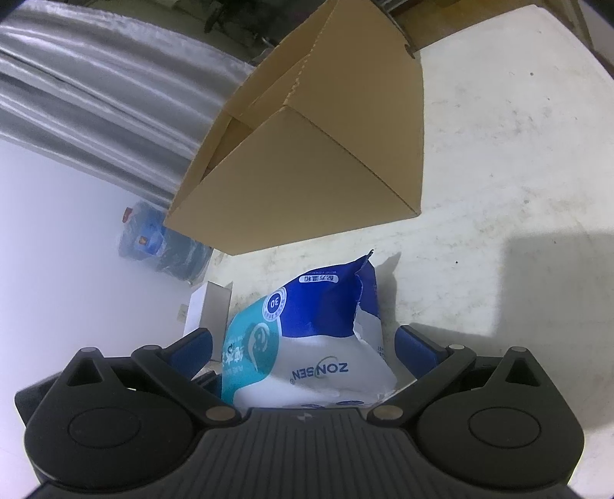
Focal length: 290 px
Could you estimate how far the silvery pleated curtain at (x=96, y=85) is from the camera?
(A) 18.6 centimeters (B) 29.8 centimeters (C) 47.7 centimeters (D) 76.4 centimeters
(C)
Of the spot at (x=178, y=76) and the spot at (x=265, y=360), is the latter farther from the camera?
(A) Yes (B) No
(B)
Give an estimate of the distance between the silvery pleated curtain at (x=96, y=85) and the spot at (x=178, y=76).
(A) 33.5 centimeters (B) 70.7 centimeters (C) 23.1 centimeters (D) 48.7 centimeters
(C)
